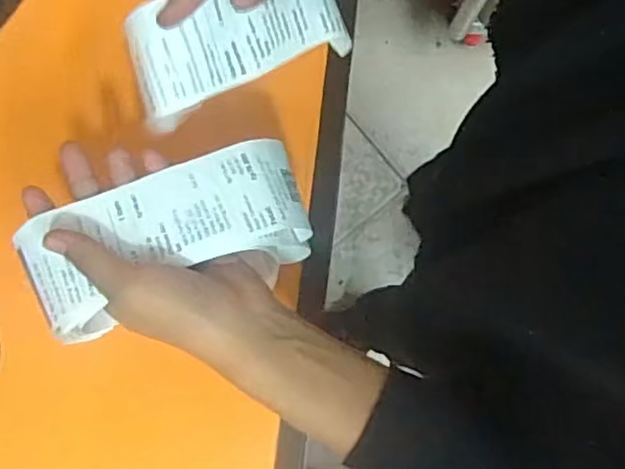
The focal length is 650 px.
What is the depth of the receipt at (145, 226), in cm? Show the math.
Edges: (32, 289), (298, 192)
Real span ≈ 14.5 cm
Span in pixels = √((298 - 32)² + (289 - 192)²) = 283 px
Depth = focal length × real span / span in pixels = 650 × 14.5 / 283 = 33.3 cm
